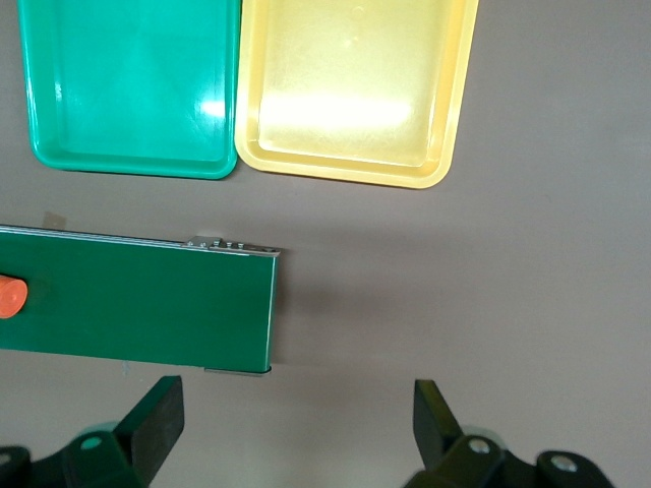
From the lens, the point at (524,219) is about fifty-two centimetres away.
From the lens, the point at (24,472) is about ten centimetres away.
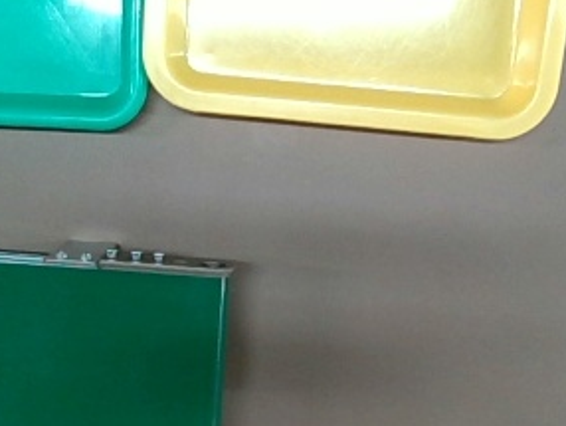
From the lens, the point at (361,341) is about fifty-four centimetres away.
From the lens, the point at (40,296) is about forty-seven centimetres away.
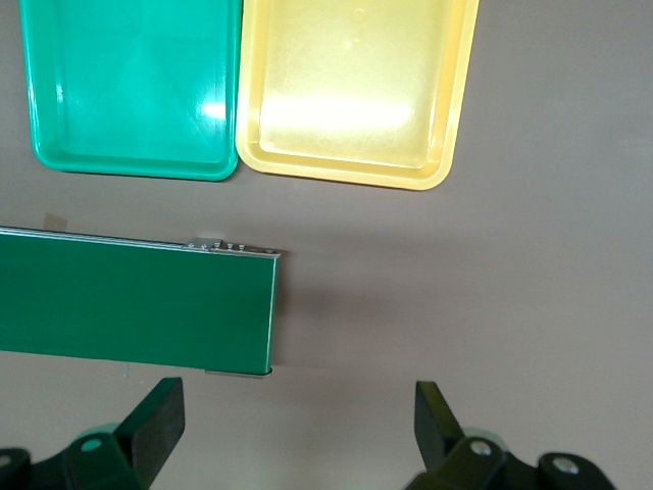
From the lens, the point at (567,312) is about fifty-five centimetres away.
From the lens, the point at (102,184) is about fifty-one centimetres away.
